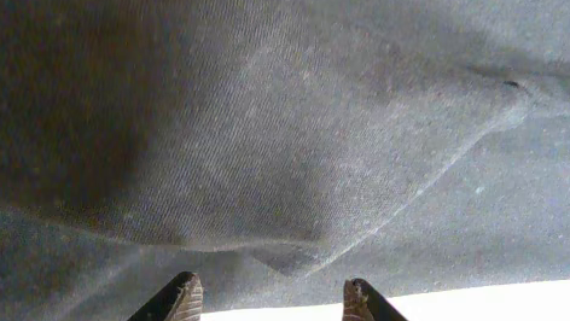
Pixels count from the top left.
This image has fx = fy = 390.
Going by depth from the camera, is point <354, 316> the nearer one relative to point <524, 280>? Yep
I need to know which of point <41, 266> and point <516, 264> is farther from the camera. Point <516, 264>
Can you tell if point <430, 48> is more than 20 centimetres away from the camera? Nope
